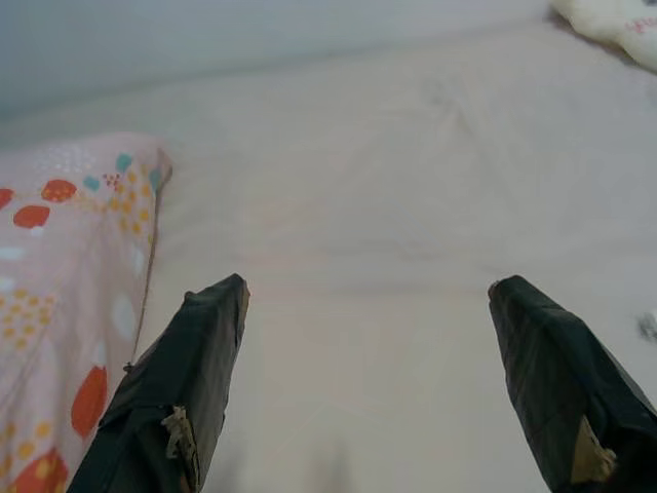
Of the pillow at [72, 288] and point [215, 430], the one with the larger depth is the pillow at [72, 288].
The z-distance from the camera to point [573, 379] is 6.9 cm.
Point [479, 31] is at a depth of 83.1 cm.
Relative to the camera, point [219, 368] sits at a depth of 8.2 cm.
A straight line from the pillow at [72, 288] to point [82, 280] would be 1.1 cm long.
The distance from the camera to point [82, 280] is 31.9 cm.
